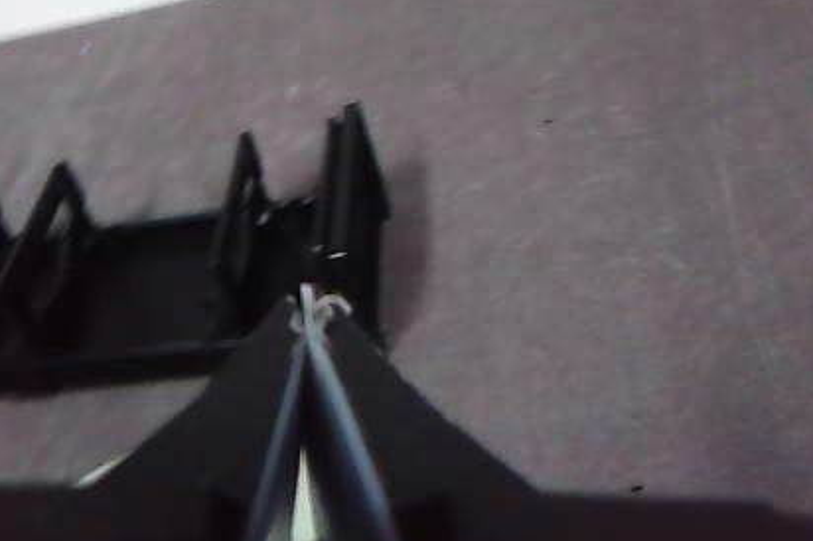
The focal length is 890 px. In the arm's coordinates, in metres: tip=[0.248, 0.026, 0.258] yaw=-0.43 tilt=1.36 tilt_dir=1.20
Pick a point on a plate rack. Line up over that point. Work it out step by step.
Plate rack: pixel (46, 267)
Where the gripper would land: below the image
Error right in the image ≈ -0.212 m
Error up in the image ≈ 0.295 m
Image right, in the arm's axes = (cos(yaw), sin(yaw)) = (cos(-0.43), sin(-0.43)) = (0.909, -0.417)
Image up, in the arm's axes = (-sin(yaw), cos(yaw)) = (0.417, 0.909)
Move = error right * image right + error up * image up = -0.212 * (0.909, -0.417) + 0.295 * (0.417, 0.909) = (-0.070, 0.357) m
New position = tip + move = (0.248, 0.026) + (-0.070, 0.357) = (0.178, 0.383) m
Length of the move = sqrt((-0.070)^2 + 0.357^2) = 0.364 m
Lined up before moving (within 0.02 m)? 0.364 >= 0.02, so no
